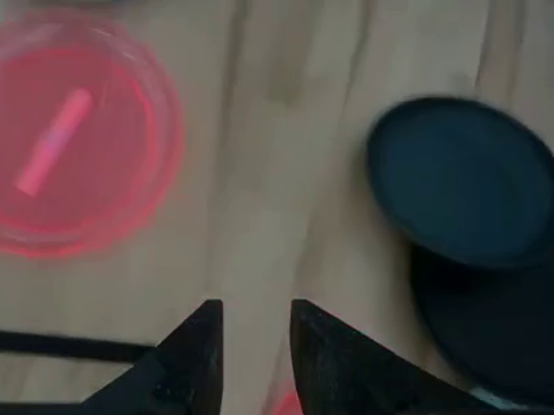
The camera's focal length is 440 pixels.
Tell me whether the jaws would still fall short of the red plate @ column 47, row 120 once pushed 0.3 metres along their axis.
No.
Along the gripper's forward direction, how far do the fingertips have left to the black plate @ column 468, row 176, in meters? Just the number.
0.334
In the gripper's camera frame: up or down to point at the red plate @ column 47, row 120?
up
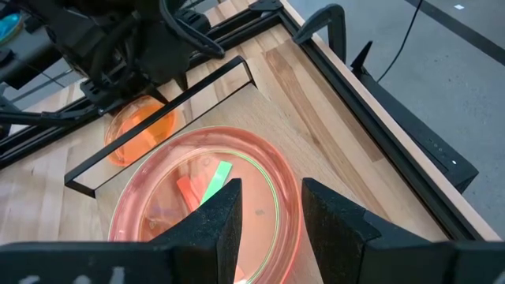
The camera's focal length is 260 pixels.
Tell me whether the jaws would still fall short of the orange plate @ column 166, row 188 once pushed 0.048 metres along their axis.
Yes.
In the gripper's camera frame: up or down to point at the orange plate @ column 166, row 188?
down
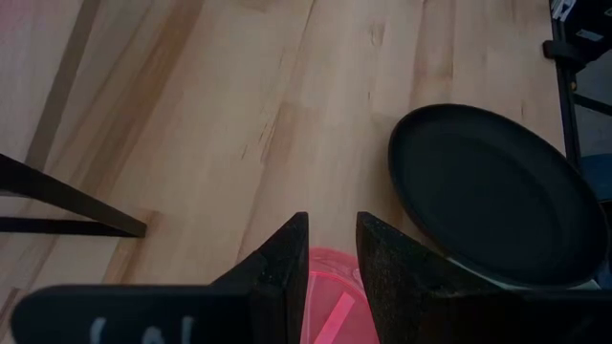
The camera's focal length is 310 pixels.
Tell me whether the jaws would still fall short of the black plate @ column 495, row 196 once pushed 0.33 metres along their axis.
No.
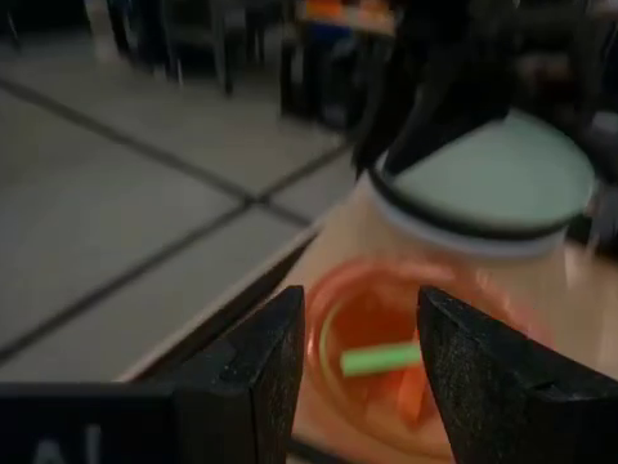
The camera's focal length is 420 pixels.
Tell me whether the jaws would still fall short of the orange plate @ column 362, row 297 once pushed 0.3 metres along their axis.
No.
